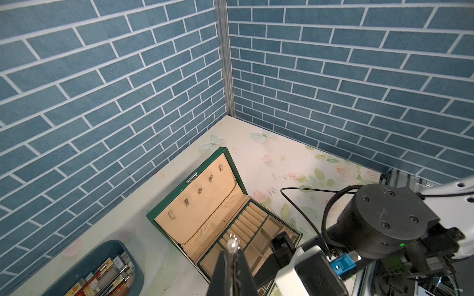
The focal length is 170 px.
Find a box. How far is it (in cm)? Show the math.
Location: (208, 210)
Opposite edges: (187, 257), (253, 200)
Apparent size = √((253 - 187)² + (257 - 200)²) = 87 px
Real size ≈ 22.5 cm
Depth = focal length × real size / apparent size = 170 × 22.5 / 87 = 44.0 cm
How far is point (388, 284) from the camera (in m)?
0.381
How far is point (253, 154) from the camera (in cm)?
69.8
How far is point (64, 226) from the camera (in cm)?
49.9
